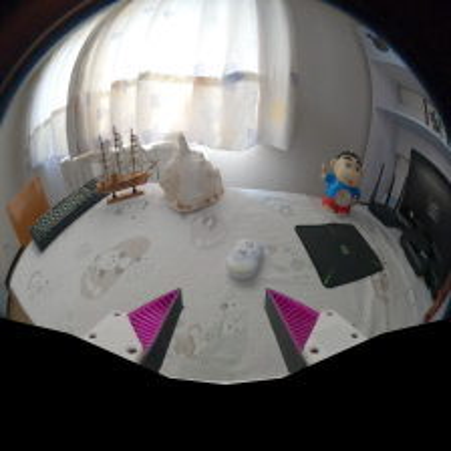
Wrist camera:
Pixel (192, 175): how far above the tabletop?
Measured up from the tabletop, pixel (192, 175) is at 9.6 centimeters.
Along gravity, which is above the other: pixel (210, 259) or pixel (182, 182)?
Of pixel (210, 259) and pixel (182, 182), pixel (182, 182) is higher.
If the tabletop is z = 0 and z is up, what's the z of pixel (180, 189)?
Relative to the tabletop, the height of pixel (180, 189) is 5.5 centimeters.
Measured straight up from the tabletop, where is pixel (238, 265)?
Pixel (238, 265) is 2.5 centimeters above the tabletop.
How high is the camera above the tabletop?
The camera is 26.4 centimeters above the tabletop.
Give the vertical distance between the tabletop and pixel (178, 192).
Relative to the tabletop, the height of pixel (178, 192) is 4.4 centimeters.
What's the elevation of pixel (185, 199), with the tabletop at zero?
Pixel (185, 199) is 3.1 centimeters above the tabletop.
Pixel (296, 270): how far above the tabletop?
Relative to the tabletop, the height of pixel (296, 270) is 0.0 centimeters.
